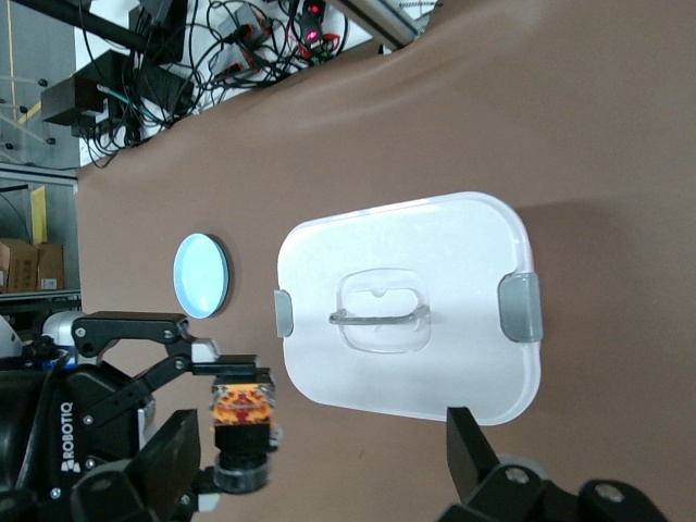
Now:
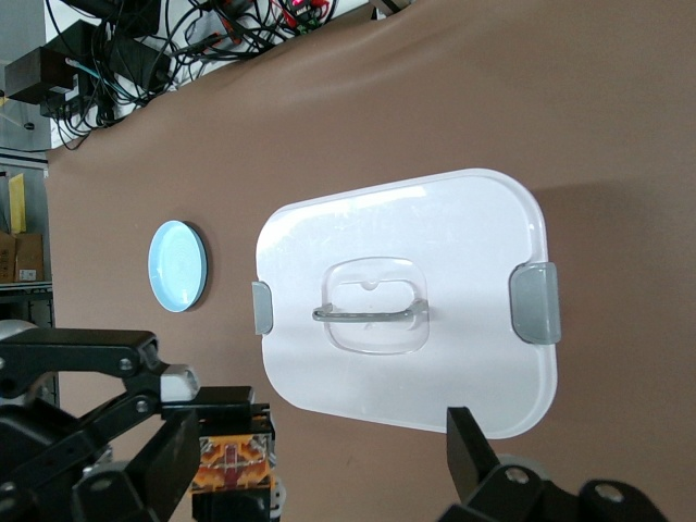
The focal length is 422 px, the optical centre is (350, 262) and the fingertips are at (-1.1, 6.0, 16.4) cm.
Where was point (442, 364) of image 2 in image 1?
[440, 361]
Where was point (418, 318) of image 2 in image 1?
[421, 321]
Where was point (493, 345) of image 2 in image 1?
[485, 344]
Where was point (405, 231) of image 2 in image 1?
[409, 245]
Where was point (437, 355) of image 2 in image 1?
[437, 353]
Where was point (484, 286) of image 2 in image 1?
[477, 293]
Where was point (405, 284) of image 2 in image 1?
[409, 291]
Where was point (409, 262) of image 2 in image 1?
[413, 273]
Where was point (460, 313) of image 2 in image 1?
[457, 317]
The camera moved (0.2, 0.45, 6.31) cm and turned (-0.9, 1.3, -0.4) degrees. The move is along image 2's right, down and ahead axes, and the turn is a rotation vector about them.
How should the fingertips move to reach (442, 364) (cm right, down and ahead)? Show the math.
Match in image 1: (440, 361)
Lens distortion: small, but the point shifts too little to triangulate reliably
Depth ≈ 38.3 cm
Right of the camera = (x − centre x) × depth / focal length = (442 − 350) × 38.3 / 422 = 8.3 cm
Down from the camera = (y − centre y) × depth / focal length = (364 − 262) × 38.3 / 422 = 9.3 cm
From the fingertips = (right, down, depth) − fingertips = (8.3, 9.3, 38.3) − (-1.1, 6.0, 16.4) = (9.4, 3.3, 21.9) cm
Would closing now pinch that exact spot? no
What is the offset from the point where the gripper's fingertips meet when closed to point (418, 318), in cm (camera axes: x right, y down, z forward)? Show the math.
Match in image 1: (421, 321)
Lens distortion: small
With the camera's turn undone = (421, 321) rotated by (0.9, -1.3, 0.4) degrees = (411, 315)
Shift in x = 411 − 418 = -7 px, too small to triangulate
Depth ≈ 39.5 cm
Right of the camera = (x − centre x) × depth / focal length = (418 − 350) × 39.5 / 422 = 6.4 cm
Down from the camera = (y − centre y) × depth / focal length = (318 − 262) × 39.5 / 422 = 5.2 cm
From the fingertips = (right, down, depth) − fingertips = (6.4, 5.2, 39.5) − (-1.1, 6.0, 16.4) = (7.5, -0.8, 23.1) cm
Would closing now pinch that exact spot? no
